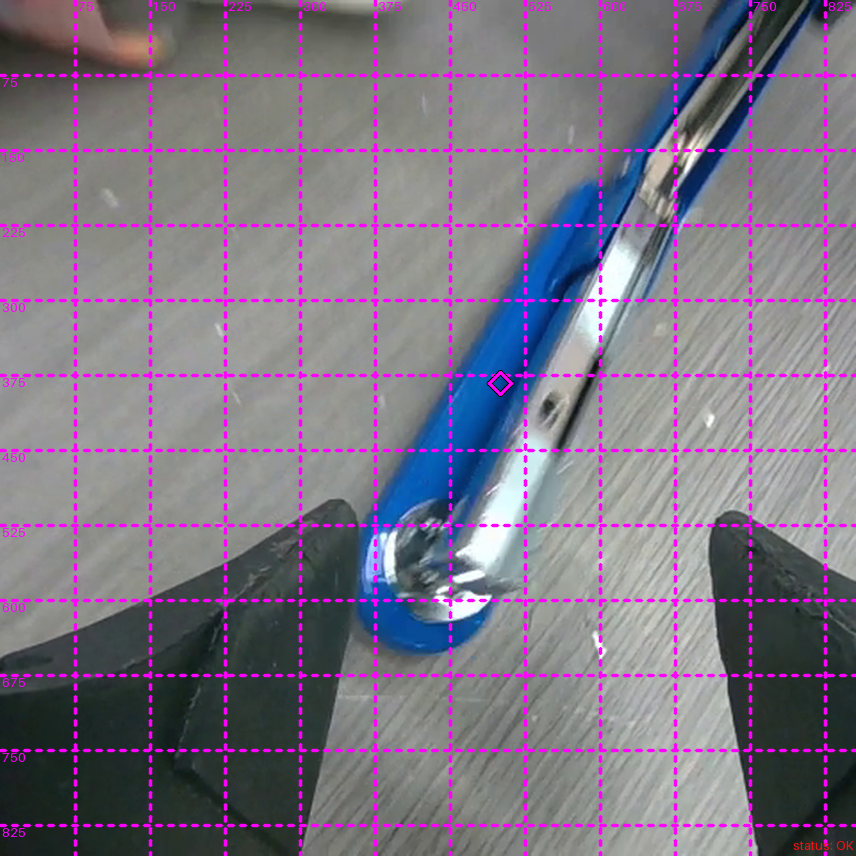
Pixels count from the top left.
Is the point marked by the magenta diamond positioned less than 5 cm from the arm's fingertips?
No
